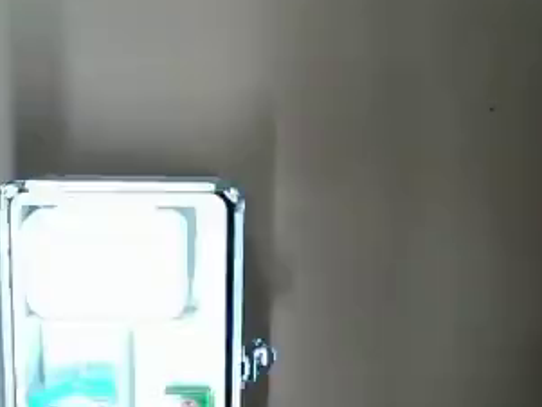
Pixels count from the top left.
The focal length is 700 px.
distance from camera to the point at (90,117)?
About 22.3 inches

Say whether the point at (139,325) sits closer to the lens than the point at (418,168) does.
Yes

Range to the point at (292,170)?
About 23.1 inches

Estimate the distance from the camera to the point at (130,40).
About 22.2 inches

how far away is the point at (162,65) from the camera in this shot
About 22.4 inches

Could you work out the distance between the point at (418,168) and the point at (90,117)?
About 10.8 inches

need distance the point at (130,40) to the point at (234,171)
About 5.3 inches

